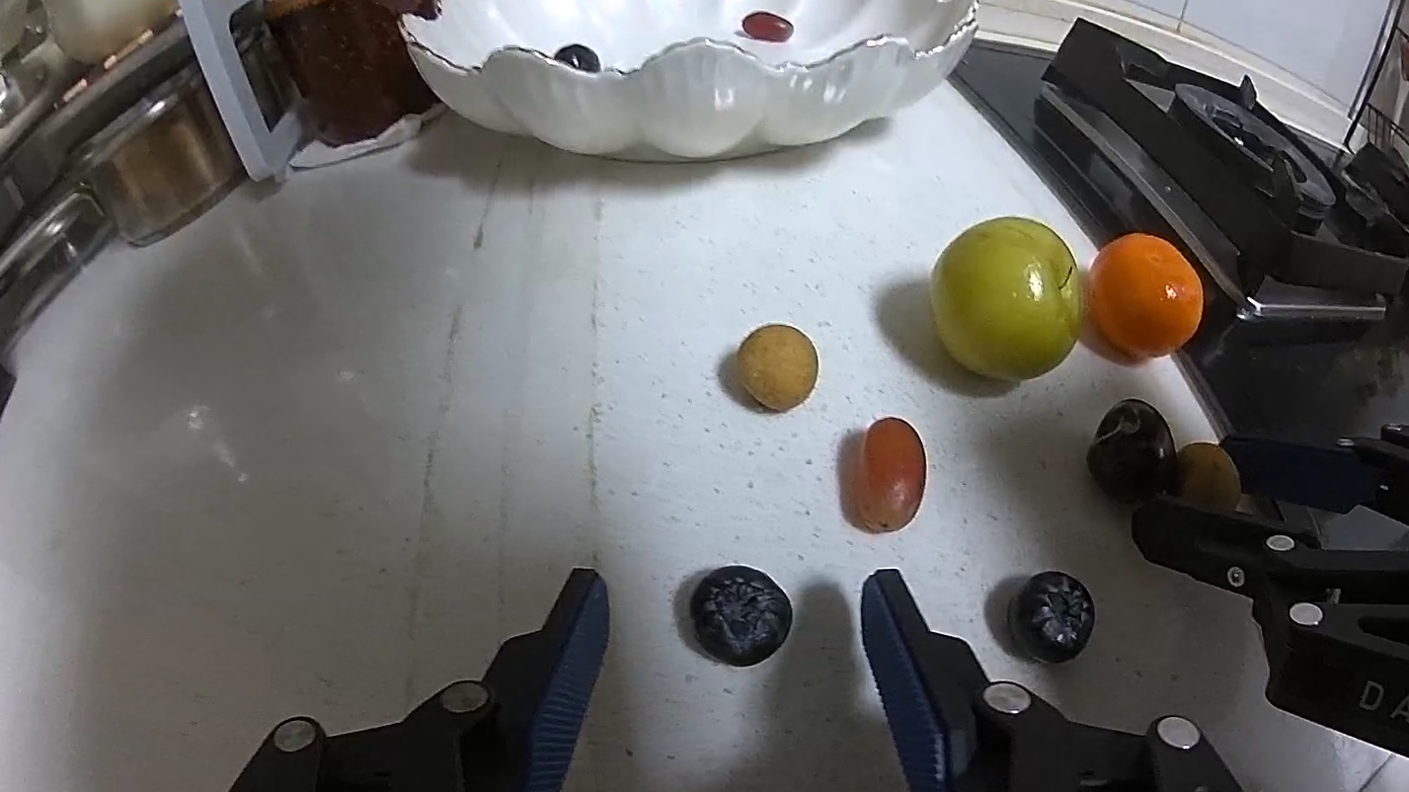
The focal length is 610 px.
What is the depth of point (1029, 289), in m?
0.144
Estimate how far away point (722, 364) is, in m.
0.179
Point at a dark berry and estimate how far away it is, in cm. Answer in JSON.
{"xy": [1133, 444], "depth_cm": 14.0}
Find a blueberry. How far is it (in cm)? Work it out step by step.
Pixel: (743, 613)
Opposite edges: (703, 578), (774, 650)
Size in pixels = sqrt((774 - 703)^2 + (650 - 578)^2) = 101 px
Physical size: about 2.2 cm
Distance = focal length * physical size / size in pixels = 610 * 2.2 / 101 = 13.3 cm
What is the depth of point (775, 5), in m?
0.332
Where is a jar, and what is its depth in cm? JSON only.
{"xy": [326, 17], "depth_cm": 20.2}
